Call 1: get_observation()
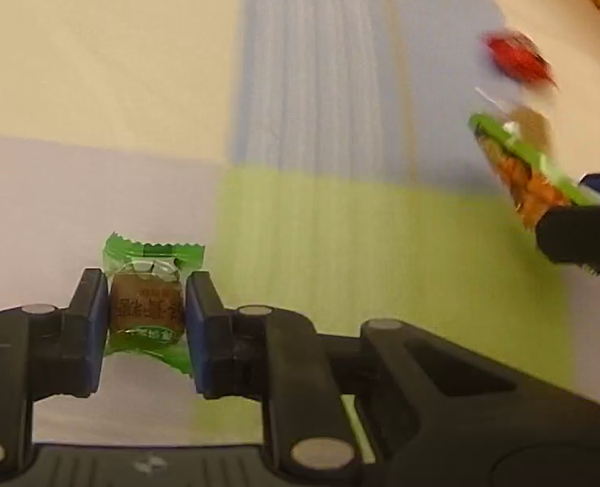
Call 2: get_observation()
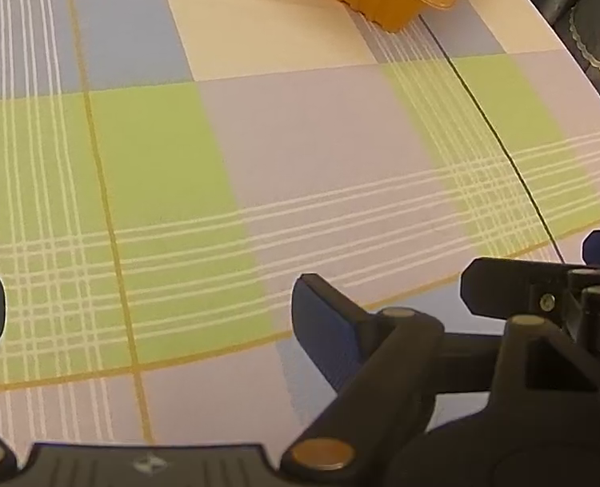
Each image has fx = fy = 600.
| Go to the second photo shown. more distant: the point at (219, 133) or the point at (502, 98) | The point at (502, 98). |
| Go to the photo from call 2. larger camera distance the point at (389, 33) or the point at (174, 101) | The point at (389, 33). |
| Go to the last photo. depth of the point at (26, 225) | 28.8 cm. |
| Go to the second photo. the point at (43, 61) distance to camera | 34.2 cm. |
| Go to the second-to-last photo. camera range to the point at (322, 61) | 25.6 cm. |
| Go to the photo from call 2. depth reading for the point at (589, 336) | 15.0 cm. |
